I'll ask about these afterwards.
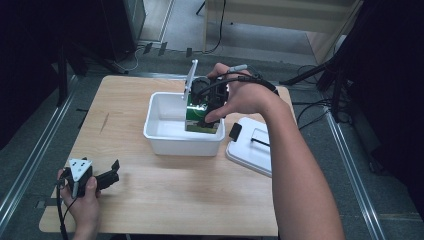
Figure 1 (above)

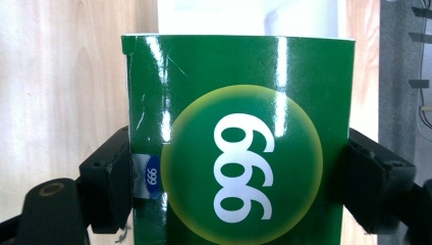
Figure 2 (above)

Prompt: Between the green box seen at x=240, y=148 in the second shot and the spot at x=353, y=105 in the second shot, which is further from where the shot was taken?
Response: spot at x=353, y=105 in the second shot

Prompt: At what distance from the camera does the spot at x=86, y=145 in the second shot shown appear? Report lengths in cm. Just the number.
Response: 28.9

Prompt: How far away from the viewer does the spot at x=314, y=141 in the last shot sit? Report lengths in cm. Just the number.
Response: 7.7

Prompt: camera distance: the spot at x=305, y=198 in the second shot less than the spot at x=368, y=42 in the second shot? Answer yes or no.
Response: Yes

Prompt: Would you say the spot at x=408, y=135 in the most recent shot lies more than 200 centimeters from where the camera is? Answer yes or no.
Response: No

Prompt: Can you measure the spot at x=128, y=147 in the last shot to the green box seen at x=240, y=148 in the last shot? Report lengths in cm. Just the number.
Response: 3.9

